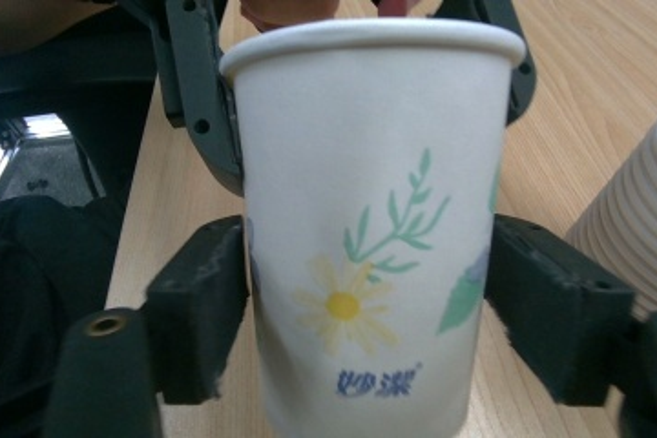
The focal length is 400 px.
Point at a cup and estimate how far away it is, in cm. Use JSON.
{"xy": [371, 95], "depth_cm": 6.2}
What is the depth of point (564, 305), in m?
0.066
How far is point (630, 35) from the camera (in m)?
0.365
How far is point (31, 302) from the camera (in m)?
0.239
